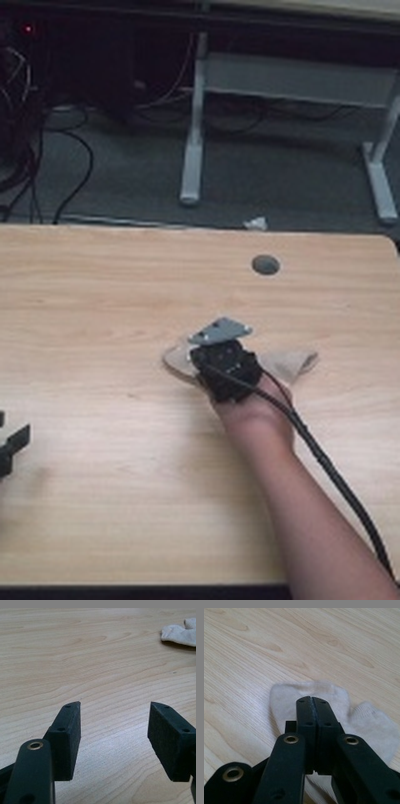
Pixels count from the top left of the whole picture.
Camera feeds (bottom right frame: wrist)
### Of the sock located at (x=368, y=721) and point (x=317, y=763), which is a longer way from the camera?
The sock located at (x=368, y=721).

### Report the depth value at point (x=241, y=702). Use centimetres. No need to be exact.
16cm.

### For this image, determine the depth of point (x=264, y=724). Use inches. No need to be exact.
6in.

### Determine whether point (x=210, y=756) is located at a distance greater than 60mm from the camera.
Yep.

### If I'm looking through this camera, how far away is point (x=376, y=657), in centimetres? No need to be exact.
23cm.

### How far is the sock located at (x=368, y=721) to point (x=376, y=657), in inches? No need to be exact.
5in.

